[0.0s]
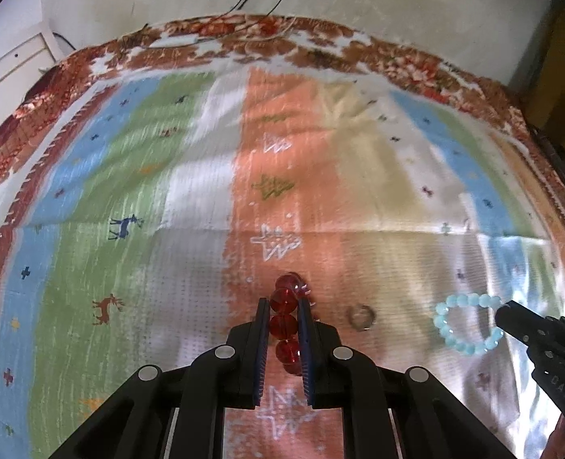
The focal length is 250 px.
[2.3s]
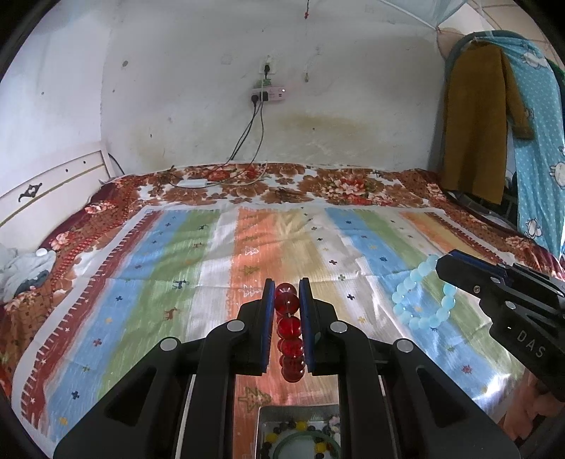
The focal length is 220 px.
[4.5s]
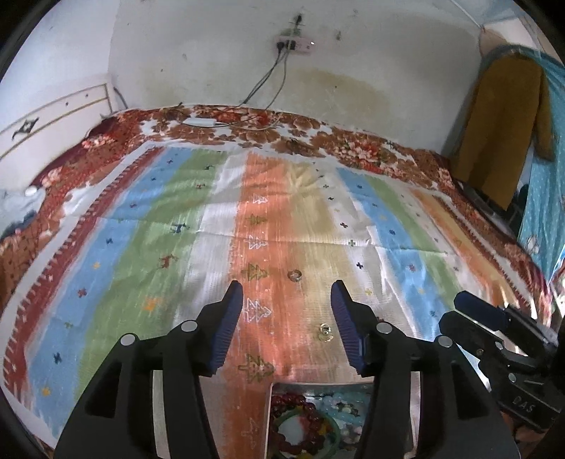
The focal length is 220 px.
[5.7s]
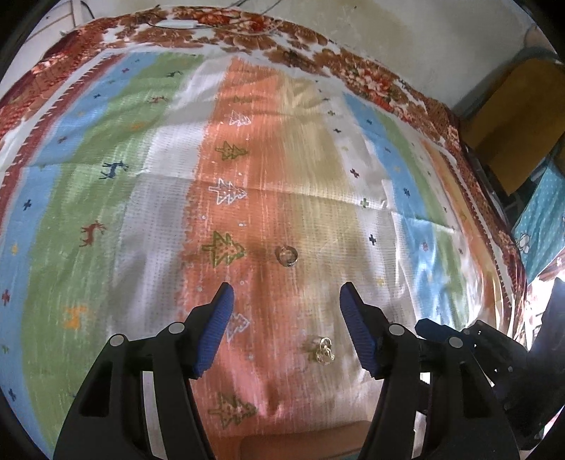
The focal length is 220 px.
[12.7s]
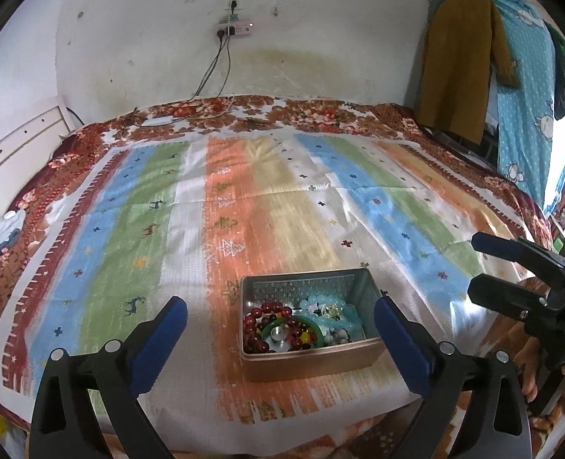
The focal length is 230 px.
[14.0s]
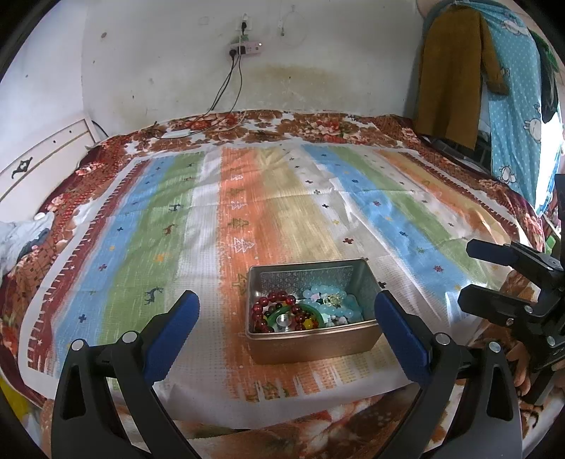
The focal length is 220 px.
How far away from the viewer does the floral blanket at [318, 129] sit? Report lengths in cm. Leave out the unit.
100
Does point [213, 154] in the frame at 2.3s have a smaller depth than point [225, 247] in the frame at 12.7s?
no
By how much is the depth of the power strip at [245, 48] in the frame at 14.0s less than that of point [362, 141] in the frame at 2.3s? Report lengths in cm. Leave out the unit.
33
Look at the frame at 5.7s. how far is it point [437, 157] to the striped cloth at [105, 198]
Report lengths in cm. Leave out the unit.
93
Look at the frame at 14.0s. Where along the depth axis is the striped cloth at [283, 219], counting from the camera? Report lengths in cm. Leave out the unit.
44
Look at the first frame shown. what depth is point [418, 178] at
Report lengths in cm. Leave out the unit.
29
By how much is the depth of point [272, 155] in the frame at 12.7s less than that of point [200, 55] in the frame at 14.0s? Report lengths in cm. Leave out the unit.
12
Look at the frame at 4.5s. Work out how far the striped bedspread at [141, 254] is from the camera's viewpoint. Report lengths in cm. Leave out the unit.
30
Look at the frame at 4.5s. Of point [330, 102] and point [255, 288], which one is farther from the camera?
point [330, 102]
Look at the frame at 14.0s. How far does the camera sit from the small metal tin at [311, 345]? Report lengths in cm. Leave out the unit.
19
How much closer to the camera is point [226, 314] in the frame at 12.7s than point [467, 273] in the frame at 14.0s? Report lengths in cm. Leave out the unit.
5
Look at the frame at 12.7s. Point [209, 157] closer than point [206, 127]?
yes
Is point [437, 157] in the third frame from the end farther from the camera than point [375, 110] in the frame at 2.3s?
no
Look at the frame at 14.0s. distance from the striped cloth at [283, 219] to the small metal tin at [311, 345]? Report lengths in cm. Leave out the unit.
28
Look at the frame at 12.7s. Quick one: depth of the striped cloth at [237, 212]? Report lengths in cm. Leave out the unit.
43
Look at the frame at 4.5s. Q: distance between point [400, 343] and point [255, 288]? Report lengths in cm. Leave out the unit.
26
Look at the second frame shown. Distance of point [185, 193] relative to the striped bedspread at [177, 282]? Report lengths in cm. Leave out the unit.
58
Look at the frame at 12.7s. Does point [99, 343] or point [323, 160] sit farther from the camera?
point [323, 160]
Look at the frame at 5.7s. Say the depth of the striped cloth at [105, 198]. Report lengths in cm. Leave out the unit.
17
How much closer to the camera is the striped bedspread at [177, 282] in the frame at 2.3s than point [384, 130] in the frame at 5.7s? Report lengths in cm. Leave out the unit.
10
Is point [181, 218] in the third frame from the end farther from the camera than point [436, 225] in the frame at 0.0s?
no
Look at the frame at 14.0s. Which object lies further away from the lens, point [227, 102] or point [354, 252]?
point [227, 102]
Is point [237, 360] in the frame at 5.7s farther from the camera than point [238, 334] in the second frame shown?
yes
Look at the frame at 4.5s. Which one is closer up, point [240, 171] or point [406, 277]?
point [406, 277]
